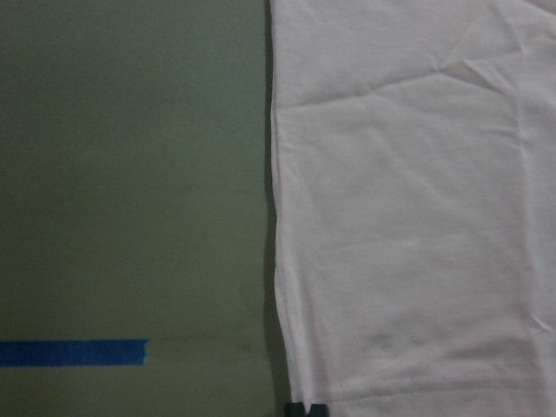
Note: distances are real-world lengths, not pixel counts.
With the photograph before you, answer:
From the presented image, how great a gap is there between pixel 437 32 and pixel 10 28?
7.69 inches

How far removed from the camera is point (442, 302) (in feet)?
0.602

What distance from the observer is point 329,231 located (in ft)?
0.601

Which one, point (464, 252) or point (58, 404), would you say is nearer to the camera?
point (58, 404)

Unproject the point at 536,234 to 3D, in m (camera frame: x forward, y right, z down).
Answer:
(0.188, 0.121, 0.011)

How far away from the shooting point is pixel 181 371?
0.559ft

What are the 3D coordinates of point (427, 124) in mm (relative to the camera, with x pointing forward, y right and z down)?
(191, 71, -41)

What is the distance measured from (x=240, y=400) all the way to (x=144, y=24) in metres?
0.171

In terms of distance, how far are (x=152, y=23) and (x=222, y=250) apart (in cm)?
10.7

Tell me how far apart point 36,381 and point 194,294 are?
7.3 cm

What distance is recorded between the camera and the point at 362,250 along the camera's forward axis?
7.20 inches

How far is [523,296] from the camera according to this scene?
185 millimetres

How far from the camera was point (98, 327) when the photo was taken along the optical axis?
0.170m

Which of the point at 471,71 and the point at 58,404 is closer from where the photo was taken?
the point at 58,404

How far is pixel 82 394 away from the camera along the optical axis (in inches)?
6.53

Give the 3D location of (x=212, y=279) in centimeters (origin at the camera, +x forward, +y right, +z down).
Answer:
(17.5, -2.9, 3.0)

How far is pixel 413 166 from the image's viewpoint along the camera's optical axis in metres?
0.189

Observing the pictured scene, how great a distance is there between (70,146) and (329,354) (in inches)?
5.67

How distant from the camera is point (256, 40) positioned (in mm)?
183

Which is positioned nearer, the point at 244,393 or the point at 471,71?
the point at 244,393

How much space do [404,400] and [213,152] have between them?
13.8cm
